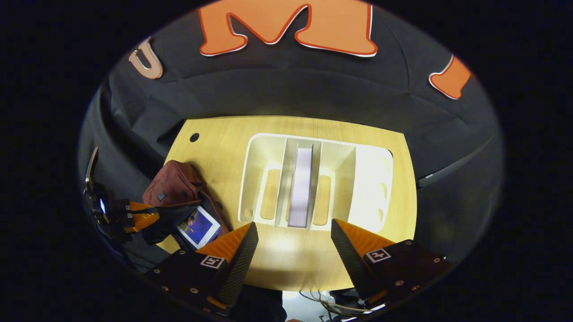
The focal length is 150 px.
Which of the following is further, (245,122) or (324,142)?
(245,122)

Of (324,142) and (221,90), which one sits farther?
(221,90)

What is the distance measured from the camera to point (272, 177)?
459mm

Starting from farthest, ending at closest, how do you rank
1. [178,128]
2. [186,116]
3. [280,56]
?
[178,128] > [186,116] > [280,56]

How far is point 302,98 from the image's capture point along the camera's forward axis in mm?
377

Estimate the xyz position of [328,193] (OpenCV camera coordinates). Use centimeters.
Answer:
(13.3, 10.4, 43.9)

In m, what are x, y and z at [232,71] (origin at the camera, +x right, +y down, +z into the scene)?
(-0.138, -0.267, 0.270)

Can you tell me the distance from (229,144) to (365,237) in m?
0.554

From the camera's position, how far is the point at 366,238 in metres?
0.091

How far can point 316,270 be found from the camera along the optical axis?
328mm

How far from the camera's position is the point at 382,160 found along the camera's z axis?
0.969 feet

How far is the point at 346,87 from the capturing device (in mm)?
289

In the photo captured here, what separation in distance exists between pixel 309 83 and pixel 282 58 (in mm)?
106

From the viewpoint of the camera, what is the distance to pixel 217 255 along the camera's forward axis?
0.077 metres

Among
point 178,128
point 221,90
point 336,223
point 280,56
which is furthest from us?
point 178,128

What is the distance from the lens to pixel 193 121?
0.614 meters

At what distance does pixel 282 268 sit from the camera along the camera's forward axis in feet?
1.115

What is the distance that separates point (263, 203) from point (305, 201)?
0.249m

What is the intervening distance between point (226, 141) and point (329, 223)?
515 millimetres

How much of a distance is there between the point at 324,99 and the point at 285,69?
15.9cm

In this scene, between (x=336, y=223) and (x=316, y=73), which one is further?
(x=316, y=73)

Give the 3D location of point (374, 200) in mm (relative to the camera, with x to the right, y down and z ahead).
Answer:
(201, 92, 276)

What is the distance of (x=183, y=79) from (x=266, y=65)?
0.279 metres
